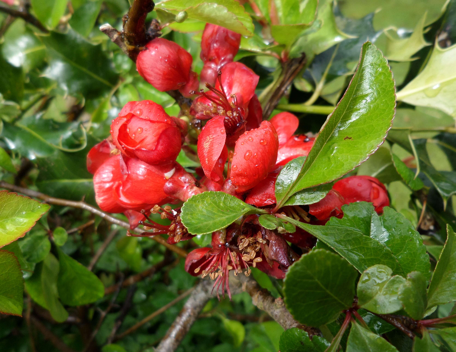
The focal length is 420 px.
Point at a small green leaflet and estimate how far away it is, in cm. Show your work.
Pixel: (351, 125)
Edge pixels: (277, 207), (387, 63)
Size in the image = √((387 - 277)² + (207 - 63)²) = 181 px
Real size ≈ 4.7 cm
Depth = focal length × real size / size in the image = 420 × 4.7 / 181 = 10.9 cm
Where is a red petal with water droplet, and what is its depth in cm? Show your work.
Pixel: (254, 156)
Edge pixels: (237, 191), (270, 123)
Size in the image = √((270 - 237)² + (191 - 123)²) = 76 px
Real size ≈ 2.2 cm
Depth = focal length × real size / size in the image = 420 × 2.2 / 76 = 12.2 cm
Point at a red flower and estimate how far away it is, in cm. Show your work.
Pixel: (147, 132)
Edge pixels: (115, 118), (180, 148)
Size in the image = √((180 - 115)² + (148 - 118)²) = 72 px
Real size ≈ 2.1 cm
Depth = focal length × real size / size in the image = 420 × 2.1 / 72 = 12.2 cm
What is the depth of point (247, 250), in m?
0.130
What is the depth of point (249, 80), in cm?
14.0
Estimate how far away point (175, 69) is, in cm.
14.0
